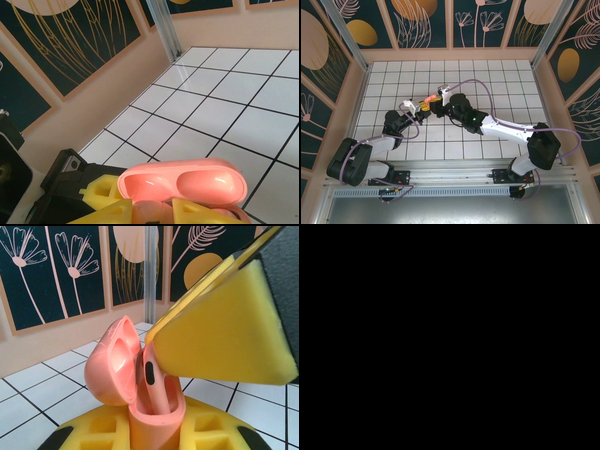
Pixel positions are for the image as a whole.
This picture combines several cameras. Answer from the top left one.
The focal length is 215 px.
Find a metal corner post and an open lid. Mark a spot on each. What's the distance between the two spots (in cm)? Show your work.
Metal corner post: pixel (166, 30), depth ≈ 70.6 cm
Open lid: pixel (184, 184), depth ≈ 9.6 cm
Gap across the image ≈ 36.4 cm
Depth gap = 70.6 - 9.6 = 61.0 cm
Straight-line distance = sqrt(gap across the image^2 + depth gap^2) = sqrt(36.4^2 + 61.0^2) = 71.0 cm
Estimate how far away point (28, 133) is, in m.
0.547
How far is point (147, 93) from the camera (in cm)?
62.7
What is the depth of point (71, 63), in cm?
56.6
